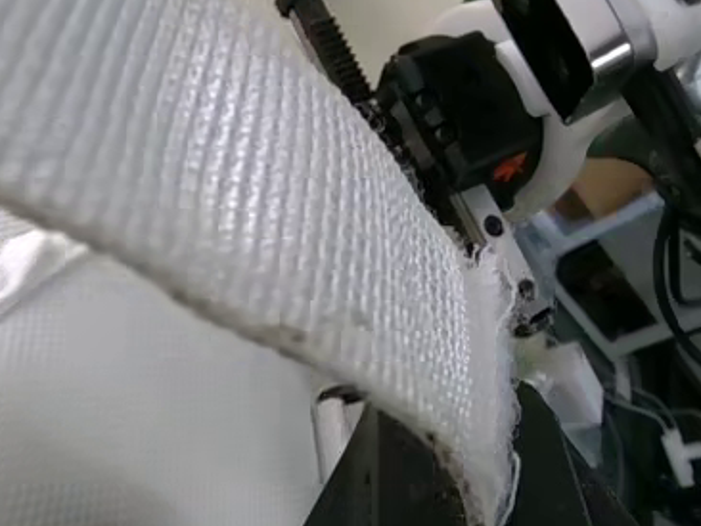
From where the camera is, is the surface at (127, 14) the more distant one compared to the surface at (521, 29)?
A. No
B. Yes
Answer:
A
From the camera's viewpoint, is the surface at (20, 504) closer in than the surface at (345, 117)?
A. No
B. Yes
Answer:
A
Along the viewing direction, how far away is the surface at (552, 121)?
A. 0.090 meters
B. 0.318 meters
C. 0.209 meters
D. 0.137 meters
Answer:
C
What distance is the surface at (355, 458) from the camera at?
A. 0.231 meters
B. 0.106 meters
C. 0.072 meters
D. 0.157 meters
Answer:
C
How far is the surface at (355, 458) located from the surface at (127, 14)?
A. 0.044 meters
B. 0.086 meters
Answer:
A
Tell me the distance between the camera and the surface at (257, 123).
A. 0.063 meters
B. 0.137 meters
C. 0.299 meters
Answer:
A
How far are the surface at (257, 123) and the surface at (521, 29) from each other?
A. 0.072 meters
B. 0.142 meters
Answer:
B
